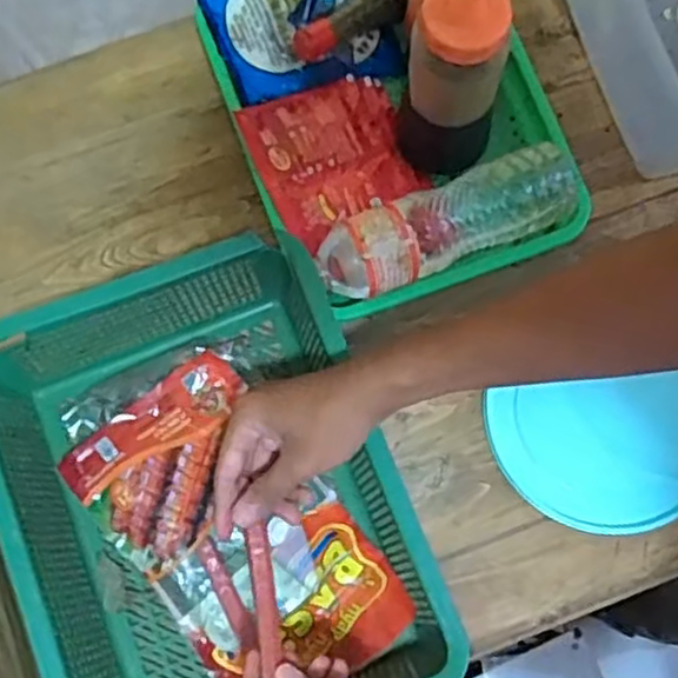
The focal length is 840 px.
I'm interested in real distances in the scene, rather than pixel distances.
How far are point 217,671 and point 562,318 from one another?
1.203 ft

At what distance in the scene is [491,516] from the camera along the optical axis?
2.135 feet

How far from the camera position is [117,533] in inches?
25.32

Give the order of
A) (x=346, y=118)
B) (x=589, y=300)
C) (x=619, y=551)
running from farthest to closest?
(x=346, y=118) > (x=619, y=551) > (x=589, y=300)

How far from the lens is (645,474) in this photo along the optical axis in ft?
2.155

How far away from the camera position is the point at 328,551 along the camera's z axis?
2.047ft

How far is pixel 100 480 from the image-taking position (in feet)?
2.077

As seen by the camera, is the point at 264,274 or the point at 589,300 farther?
the point at 264,274

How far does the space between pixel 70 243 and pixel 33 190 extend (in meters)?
0.058

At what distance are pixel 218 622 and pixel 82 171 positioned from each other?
15.45 inches

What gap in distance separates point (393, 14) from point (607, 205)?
24.0cm

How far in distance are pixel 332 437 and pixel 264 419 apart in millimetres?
44

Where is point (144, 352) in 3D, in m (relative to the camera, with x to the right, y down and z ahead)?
(-0.156, 0.011, 0.674)

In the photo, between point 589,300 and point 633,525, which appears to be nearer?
point 589,300

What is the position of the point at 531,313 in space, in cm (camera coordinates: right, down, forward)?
(10.6, -1.4, 46.4)

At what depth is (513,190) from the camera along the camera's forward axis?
2.148 feet

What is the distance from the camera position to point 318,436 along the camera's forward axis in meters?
0.517

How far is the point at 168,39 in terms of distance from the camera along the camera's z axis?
0.759 metres

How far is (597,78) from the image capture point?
0.731 metres

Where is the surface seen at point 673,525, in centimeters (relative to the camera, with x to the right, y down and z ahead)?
(26.0, 14.5, 64.8)

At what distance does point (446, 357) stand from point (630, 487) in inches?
10.19

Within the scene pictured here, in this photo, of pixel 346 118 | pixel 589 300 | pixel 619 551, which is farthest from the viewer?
pixel 346 118

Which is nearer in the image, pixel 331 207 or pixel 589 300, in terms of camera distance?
pixel 589 300
